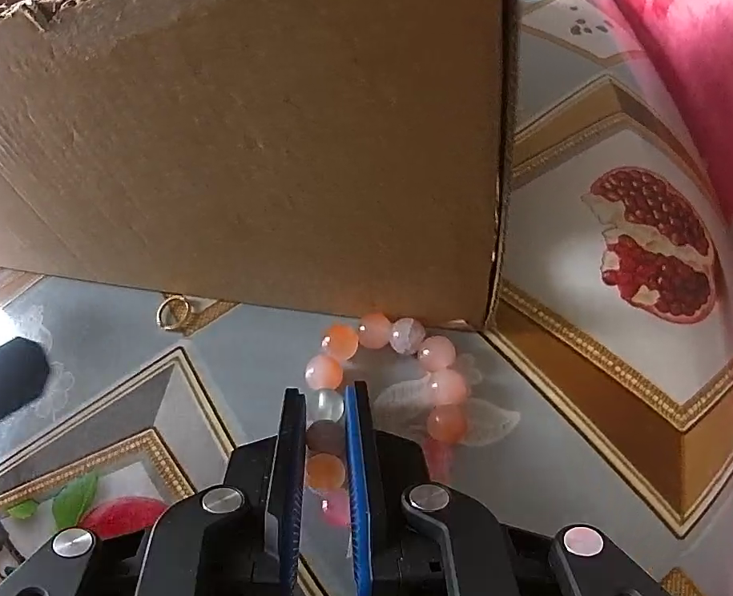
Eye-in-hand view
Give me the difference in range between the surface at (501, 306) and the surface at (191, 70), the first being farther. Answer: 3.4 inches
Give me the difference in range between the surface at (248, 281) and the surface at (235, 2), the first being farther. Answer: 4.0 inches
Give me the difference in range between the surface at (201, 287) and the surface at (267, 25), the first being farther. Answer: 4.4 inches
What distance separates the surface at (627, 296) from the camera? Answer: 7.0 inches
